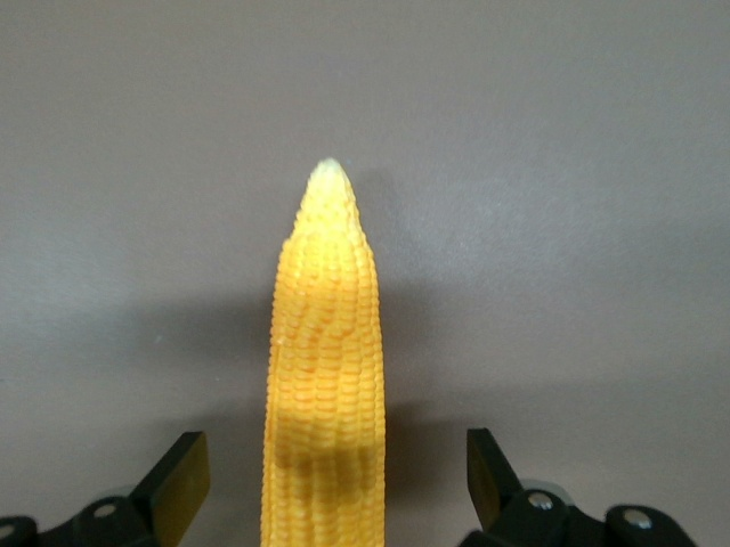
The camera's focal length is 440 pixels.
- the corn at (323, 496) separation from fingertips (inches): 0.9
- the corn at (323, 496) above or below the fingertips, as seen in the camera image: below
